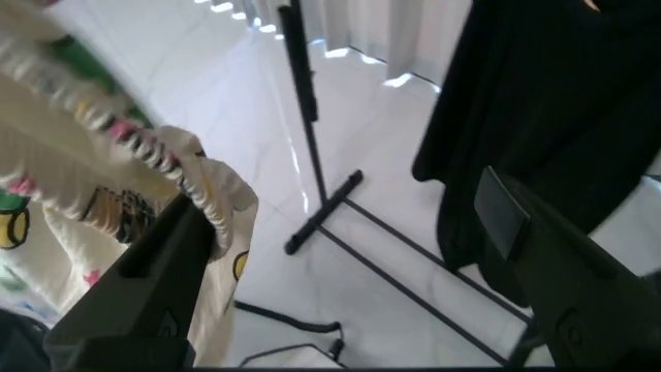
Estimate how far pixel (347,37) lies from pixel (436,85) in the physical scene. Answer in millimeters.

Roughly 486 mm.

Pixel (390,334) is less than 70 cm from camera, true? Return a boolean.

False

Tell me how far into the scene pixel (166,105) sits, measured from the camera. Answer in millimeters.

Roughly 1600 mm.

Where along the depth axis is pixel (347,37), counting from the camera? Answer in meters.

Roughly 1.600 m.

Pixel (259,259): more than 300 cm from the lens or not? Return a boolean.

False

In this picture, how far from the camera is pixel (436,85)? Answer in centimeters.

Roughly 146.6 cm.

